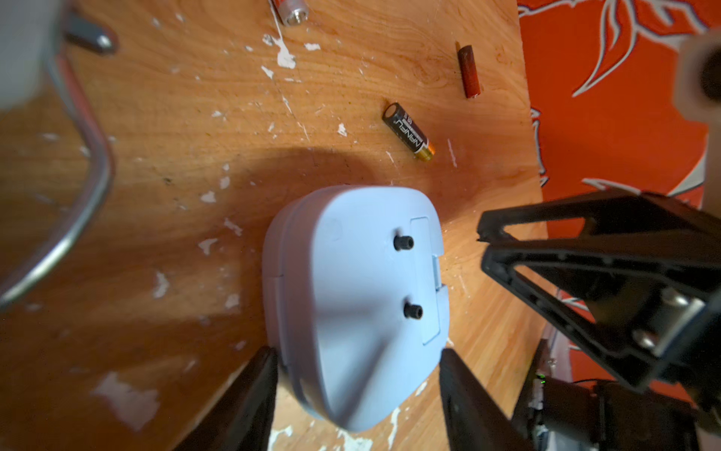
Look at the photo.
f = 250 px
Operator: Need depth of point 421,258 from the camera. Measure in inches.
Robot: 5.0 in
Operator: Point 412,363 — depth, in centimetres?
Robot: 11.5 cm
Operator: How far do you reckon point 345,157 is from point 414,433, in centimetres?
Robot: 17.8 cm
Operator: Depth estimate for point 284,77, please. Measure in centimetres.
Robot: 12.3 cm
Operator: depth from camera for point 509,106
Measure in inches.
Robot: 15.7 in
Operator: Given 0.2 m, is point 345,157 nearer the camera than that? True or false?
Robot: true
